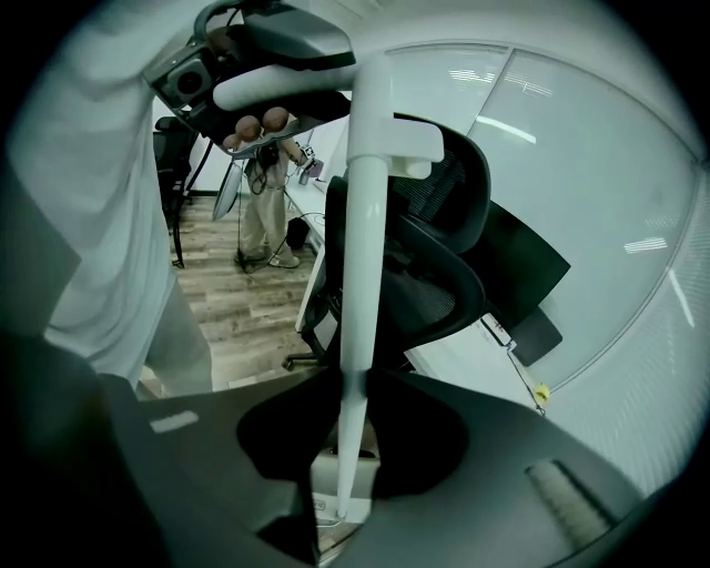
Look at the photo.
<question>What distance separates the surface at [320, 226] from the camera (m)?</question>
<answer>About 0.777 metres from the camera.</answer>
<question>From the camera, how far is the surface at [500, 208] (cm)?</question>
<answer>Close to 54.1 centimetres.</answer>
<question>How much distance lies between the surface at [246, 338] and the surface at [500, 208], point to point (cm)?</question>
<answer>Roughly 157.0 centimetres.</answer>
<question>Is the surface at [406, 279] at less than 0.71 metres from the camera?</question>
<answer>Yes</answer>
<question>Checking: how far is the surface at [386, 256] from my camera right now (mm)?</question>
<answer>Roughly 340 millimetres.</answer>
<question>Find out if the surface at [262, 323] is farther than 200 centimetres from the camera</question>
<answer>No</answer>
